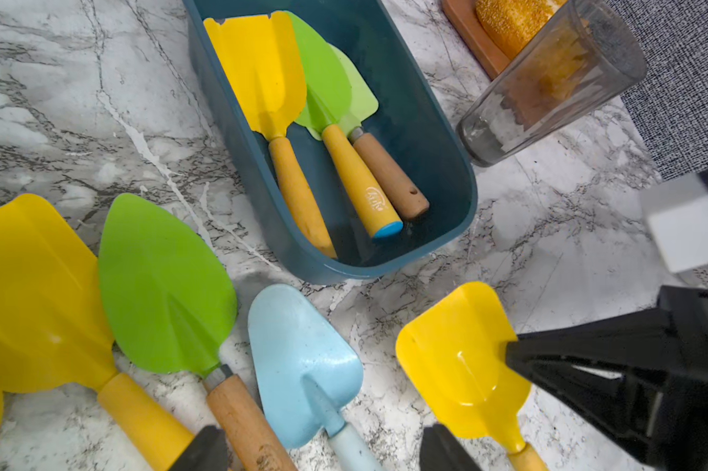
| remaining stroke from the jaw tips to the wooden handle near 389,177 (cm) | 20.9 |
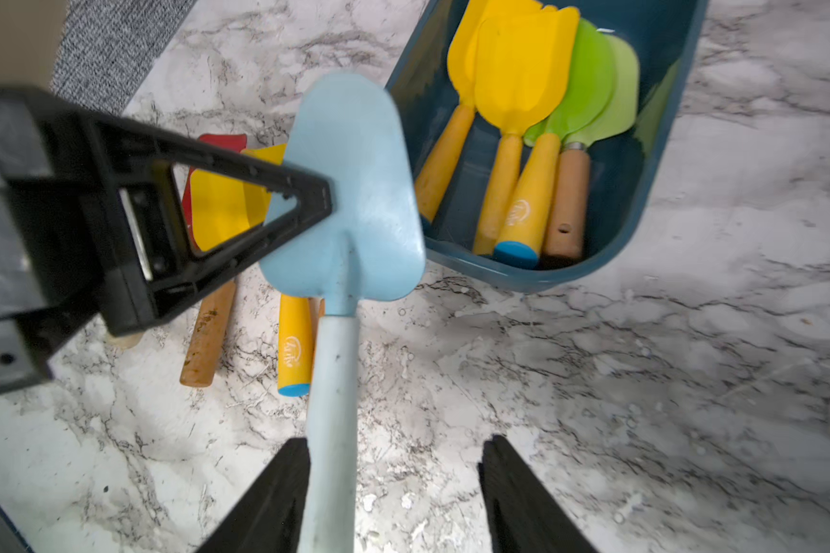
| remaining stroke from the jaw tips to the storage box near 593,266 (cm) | 7.8 |
